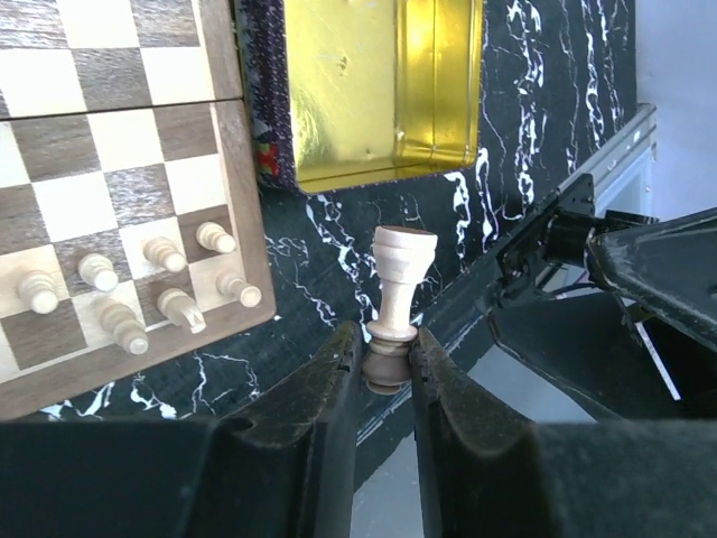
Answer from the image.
[request] Which of these is closer to the viewer: the point at [641, 204] or the point at [487, 276]? Tell me briefly.
[reply] The point at [487, 276], I think.
[request] For this image, is the camera closer to the point at [316, 128] or not, when compared with the point at [435, 325]?
[reply] yes
[request] What's the front-to-back distance from the point at [168, 243] to the point at [642, 207], relative to the camera? Tell me briefly.
[reply] Looks like 47.4 centimetres.
[request] For this image, determine the depth of the point at [124, 230]. Answer in a sentence.
[reply] It's roughly 26.5 centimetres from the lens.
[request] What is the distance between the point at [435, 325] and the point at [487, 276], measured point to point? Answer in a sentence.
[reply] I'd say 9.0 centimetres.
